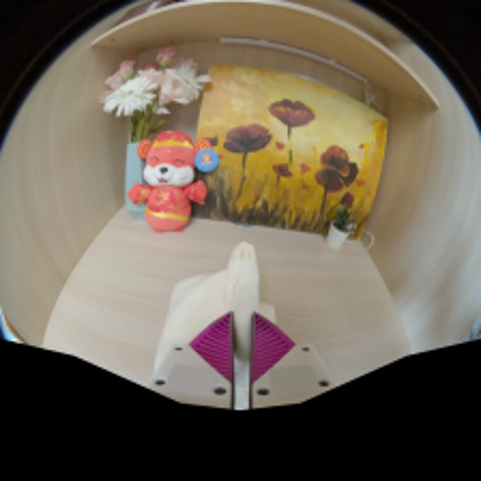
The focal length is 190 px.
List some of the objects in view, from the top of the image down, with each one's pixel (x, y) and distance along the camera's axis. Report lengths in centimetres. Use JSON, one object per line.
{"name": "pink flower", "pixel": [172, 89], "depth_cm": 25.0}
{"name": "poppy flower painting", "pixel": [290, 149], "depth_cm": 37.9}
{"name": "light blue vase", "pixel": [134, 175], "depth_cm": 35.1}
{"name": "red plush toy", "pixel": [170, 190], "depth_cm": 35.7}
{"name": "small potted plant", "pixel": [342, 224], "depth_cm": 43.5}

